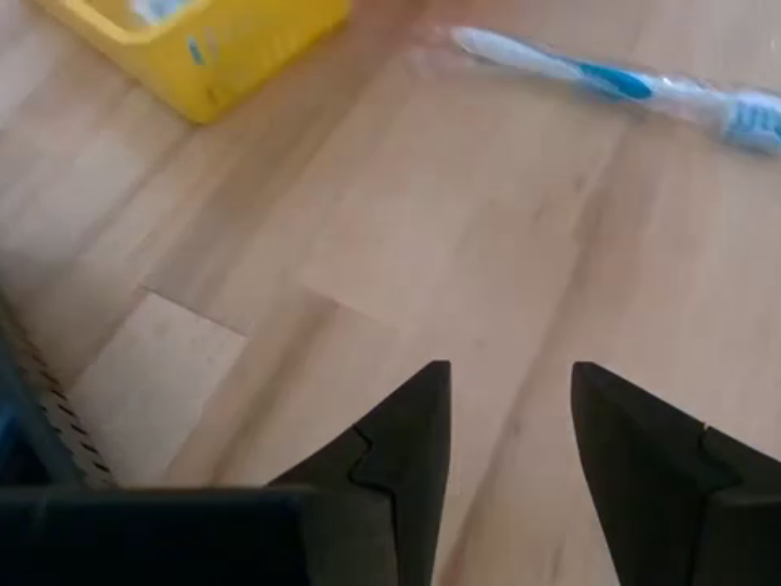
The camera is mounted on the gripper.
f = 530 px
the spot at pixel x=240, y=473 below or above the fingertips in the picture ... below
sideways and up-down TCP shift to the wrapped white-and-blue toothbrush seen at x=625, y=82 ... right: 6 cm and up: 7 cm
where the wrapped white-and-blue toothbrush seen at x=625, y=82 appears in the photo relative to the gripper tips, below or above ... above
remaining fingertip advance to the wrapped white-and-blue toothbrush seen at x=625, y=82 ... 15 cm
